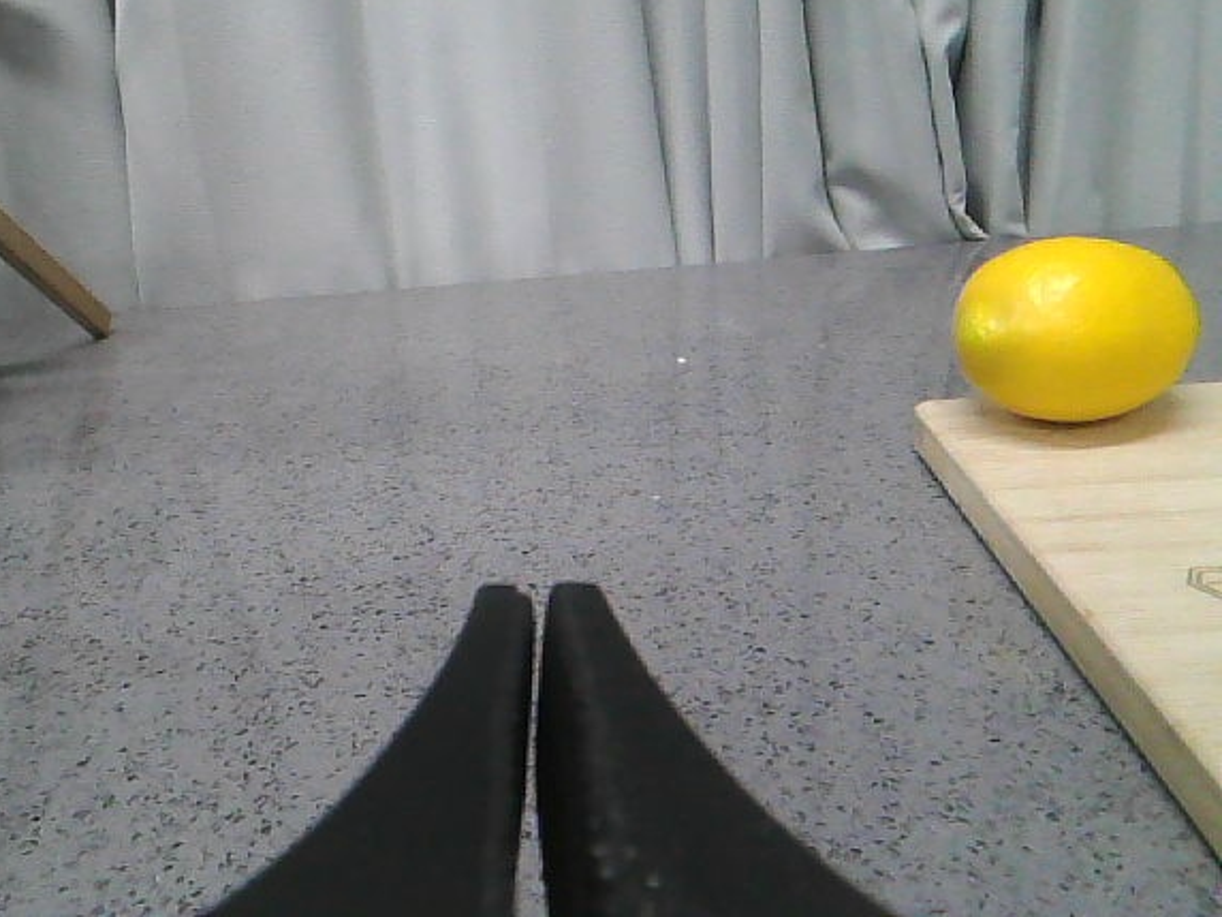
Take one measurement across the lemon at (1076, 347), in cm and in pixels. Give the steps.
Actual span ~ 6.2 cm
Edge pixels: (1076, 238), (1076, 422)
Apparent span = 422 - 238 = 184 px
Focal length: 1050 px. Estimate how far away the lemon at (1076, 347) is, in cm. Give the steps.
Distance = focal length * actual span / apparent span = 1050 * 6.2 / 184 = 35.4 cm
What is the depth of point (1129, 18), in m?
0.68
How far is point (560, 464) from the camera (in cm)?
42.9
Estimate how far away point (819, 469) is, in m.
0.40
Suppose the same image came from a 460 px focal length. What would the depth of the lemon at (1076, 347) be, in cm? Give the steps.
Distance = focal length * actual span / apparent span = 460 * 6.2 / 184 = 15.5 cm
